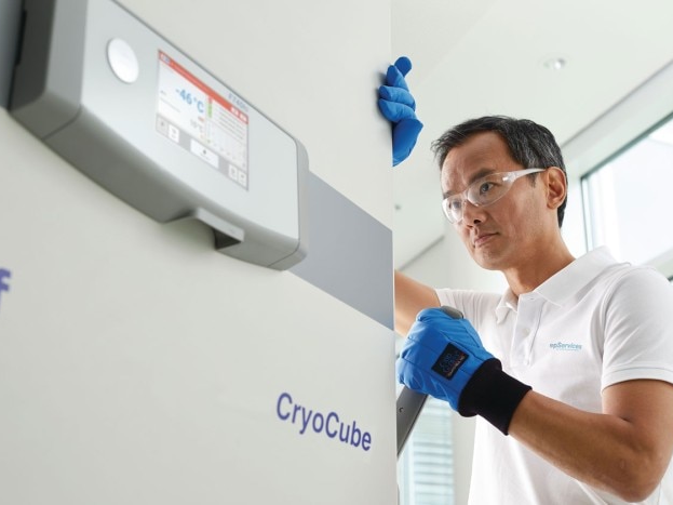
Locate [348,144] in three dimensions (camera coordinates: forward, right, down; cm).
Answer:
(118, 2, -16)

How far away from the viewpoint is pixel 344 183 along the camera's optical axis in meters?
1.14

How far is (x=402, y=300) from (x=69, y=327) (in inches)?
52.2

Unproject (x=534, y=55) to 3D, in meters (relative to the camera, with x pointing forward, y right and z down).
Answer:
(3.73, 0.93, -0.92)

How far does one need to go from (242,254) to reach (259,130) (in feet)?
0.48

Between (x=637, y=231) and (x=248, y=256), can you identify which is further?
(x=637, y=231)

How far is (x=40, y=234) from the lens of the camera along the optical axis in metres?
0.66

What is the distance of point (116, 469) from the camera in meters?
0.69

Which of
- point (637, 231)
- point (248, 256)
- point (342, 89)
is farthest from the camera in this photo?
point (637, 231)

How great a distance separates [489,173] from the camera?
5.73ft

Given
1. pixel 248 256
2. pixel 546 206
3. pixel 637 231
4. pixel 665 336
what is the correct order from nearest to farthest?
pixel 248 256 < pixel 665 336 < pixel 546 206 < pixel 637 231

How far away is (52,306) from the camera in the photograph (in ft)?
2.17

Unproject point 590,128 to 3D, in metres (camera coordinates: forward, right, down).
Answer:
(4.27, 1.36, -0.67)

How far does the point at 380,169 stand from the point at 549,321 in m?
0.60

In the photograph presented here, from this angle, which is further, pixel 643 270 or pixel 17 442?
pixel 643 270

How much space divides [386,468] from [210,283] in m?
0.42

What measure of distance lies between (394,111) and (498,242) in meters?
0.53

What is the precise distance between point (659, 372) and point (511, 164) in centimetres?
61

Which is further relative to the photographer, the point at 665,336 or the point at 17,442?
the point at 665,336

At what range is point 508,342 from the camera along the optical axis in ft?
5.72

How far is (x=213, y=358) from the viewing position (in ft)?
2.70

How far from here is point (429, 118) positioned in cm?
422

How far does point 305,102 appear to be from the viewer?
108 centimetres
